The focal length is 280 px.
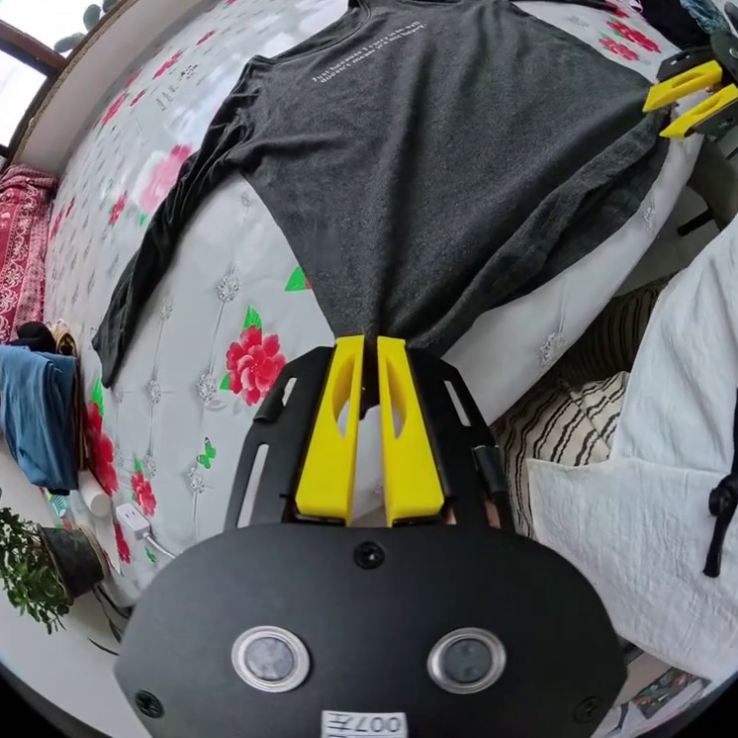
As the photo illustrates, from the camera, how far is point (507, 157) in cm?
21.5

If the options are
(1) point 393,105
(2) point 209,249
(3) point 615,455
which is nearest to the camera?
(3) point 615,455

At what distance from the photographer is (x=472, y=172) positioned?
0.747 ft

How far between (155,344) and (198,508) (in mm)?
258

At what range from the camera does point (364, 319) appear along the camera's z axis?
0.859 ft

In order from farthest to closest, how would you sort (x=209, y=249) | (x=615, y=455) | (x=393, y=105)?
1. (x=209, y=249)
2. (x=393, y=105)
3. (x=615, y=455)

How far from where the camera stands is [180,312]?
348mm

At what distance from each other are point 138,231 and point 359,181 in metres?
0.474

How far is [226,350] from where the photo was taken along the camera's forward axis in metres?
0.324

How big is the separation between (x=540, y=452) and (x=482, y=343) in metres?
0.194

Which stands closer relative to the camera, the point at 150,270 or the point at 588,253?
the point at 588,253

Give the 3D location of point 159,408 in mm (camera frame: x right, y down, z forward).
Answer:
(-328, 69, 365)

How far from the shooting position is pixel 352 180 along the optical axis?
0.875 feet

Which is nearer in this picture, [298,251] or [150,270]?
[298,251]

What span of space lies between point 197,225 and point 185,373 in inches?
8.82

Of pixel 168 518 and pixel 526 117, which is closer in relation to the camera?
pixel 526 117

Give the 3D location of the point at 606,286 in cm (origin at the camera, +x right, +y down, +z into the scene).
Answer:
(24.4, -7.8, 21.2)

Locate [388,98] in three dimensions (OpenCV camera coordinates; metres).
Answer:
(0.022, -0.346, 0.249)

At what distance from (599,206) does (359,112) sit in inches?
12.28

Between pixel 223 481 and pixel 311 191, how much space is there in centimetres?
37.9

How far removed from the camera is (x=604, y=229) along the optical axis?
0.197 metres

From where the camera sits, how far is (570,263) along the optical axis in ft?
0.693

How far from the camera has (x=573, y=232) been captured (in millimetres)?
204
